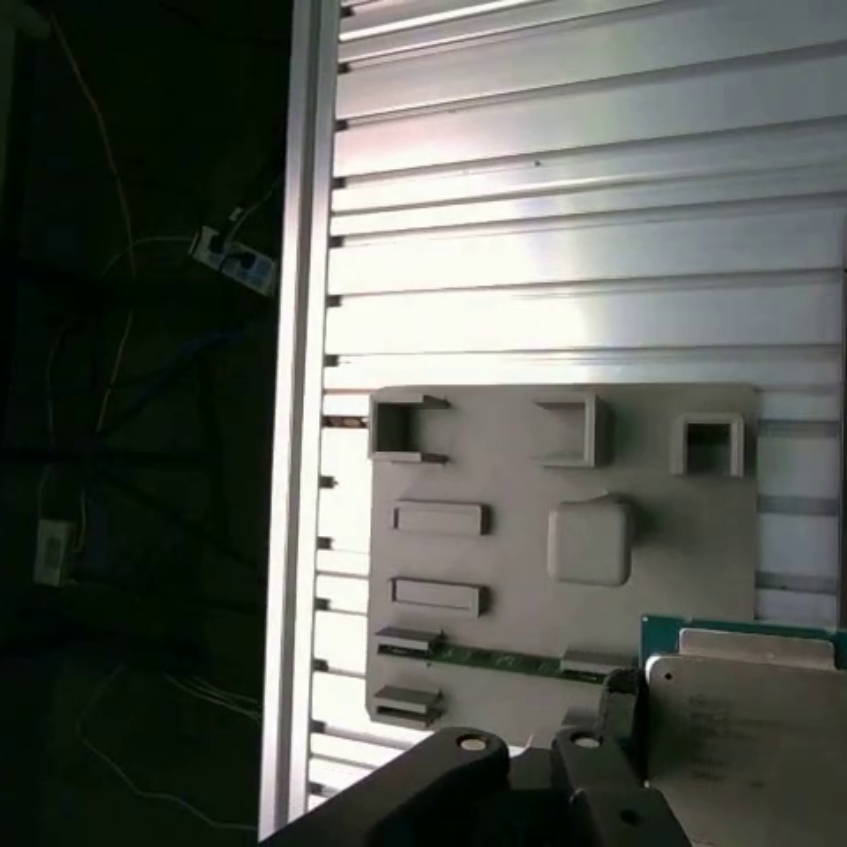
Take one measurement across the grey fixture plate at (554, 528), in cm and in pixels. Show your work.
True size: about 19.6 cm
Edge pixels: (371, 563), (754, 563)
Size in the image = 754 - 371 = 383 px
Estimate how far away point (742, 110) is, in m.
0.35
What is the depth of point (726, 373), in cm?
34.4
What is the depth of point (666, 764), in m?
0.15
